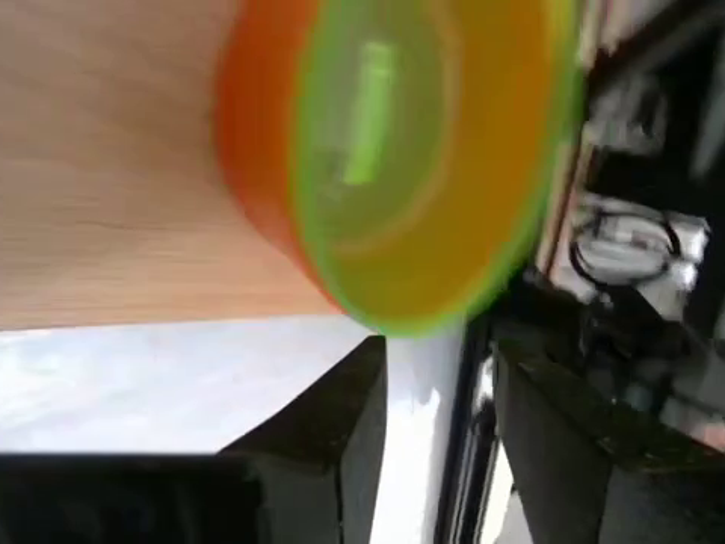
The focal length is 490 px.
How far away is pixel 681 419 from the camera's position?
29.7 centimetres

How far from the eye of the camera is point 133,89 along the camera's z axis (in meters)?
0.14

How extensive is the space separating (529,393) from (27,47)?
0.439 feet

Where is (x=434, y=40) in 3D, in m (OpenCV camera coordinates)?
(0.032, -0.103, 0.216)

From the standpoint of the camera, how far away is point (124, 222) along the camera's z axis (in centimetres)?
14.5

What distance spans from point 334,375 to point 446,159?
0.17 m

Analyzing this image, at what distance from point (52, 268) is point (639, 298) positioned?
36.1cm

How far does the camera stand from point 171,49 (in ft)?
0.46

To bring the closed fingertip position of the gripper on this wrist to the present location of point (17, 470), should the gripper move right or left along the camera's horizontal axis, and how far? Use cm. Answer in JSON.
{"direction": "left", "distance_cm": 4.2}

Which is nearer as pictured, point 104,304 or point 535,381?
point 535,381

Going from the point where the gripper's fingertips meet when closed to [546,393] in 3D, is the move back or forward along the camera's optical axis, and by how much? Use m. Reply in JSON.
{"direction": "back", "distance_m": 0.033}

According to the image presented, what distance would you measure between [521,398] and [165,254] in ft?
0.39

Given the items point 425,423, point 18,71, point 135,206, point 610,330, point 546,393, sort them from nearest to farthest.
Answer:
point 546,393 → point 18,71 → point 135,206 → point 610,330 → point 425,423

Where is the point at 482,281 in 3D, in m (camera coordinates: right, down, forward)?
(0.046, 0.004, 0.184)

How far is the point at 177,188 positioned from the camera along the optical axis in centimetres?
15.4

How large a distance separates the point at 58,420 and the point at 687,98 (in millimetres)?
652

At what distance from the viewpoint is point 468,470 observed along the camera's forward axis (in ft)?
1.57

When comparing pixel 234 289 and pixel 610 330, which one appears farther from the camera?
pixel 610 330

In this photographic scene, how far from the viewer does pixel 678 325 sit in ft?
1.04

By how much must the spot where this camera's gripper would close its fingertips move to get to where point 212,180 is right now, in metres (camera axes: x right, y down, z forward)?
(-0.066, -0.049, 0.053)

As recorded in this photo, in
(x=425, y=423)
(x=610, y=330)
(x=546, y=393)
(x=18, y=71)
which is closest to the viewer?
(x=546, y=393)

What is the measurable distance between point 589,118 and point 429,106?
13.2 centimetres

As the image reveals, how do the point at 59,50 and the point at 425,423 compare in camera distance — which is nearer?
the point at 59,50

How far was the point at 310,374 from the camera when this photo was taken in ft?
0.90

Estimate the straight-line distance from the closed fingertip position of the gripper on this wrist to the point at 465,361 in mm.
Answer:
327

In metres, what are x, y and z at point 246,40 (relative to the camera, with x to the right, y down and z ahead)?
(-0.034, -0.068, 0.146)

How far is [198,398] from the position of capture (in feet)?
0.73
